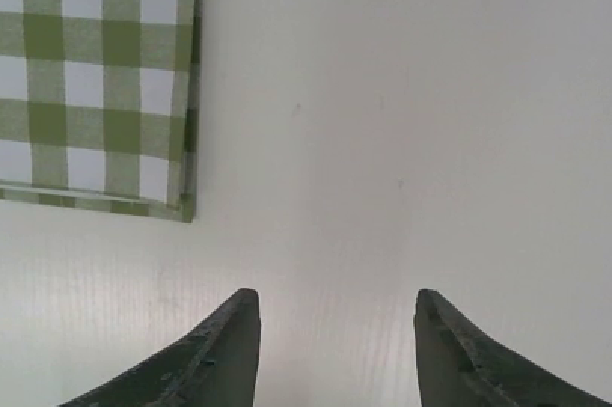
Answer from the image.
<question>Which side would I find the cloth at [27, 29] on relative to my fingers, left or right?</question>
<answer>left</answer>
